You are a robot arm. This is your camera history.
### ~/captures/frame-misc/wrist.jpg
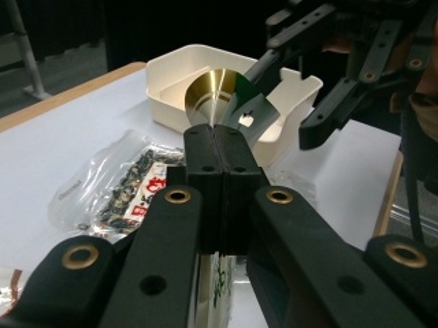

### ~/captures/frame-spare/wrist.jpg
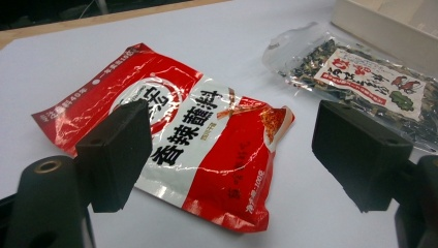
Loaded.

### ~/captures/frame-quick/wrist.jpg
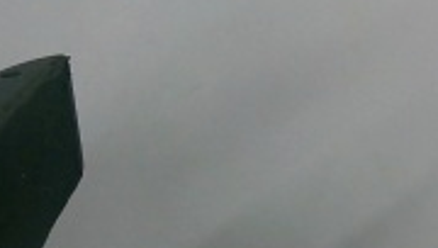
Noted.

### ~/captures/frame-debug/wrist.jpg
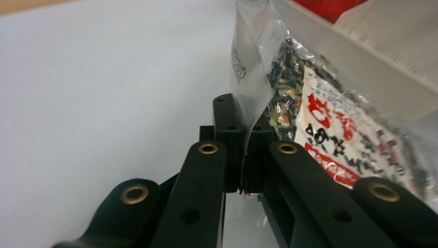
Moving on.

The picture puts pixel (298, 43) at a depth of 28 cm.
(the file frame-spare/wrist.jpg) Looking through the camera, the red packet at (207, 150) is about 20 cm away.
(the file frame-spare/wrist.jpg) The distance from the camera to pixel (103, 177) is 7 cm.
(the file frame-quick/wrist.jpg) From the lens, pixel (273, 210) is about 14 cm away.
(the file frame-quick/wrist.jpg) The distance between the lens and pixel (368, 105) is 15 cm.
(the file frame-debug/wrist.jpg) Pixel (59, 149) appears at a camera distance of 15 cm.
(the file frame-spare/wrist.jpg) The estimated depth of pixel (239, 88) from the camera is 28 cm.
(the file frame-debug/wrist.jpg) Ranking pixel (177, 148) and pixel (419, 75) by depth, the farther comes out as pixel (419, 75).
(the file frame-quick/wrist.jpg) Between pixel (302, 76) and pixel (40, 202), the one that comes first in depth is pixel (40, 202).
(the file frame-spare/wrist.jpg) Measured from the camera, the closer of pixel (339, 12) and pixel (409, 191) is pixel (409, 191).
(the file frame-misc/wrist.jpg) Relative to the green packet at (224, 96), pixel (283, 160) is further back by 28 cm.
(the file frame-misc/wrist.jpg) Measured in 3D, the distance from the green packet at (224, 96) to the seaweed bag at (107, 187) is 24 cm.
